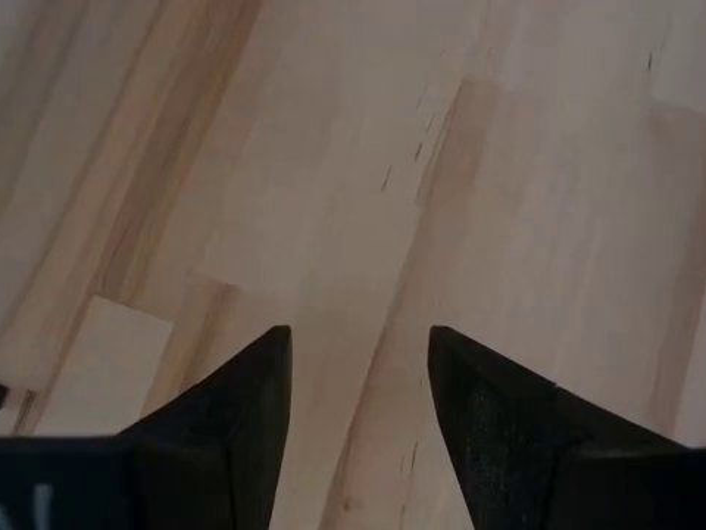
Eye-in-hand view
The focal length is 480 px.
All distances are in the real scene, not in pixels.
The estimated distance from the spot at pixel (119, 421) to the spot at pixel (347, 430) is 11 centimeters.
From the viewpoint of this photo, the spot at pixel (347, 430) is 22 centimeters away.
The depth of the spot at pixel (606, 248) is 24 centimeters.
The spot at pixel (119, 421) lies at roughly 21 centimeters from the camera.
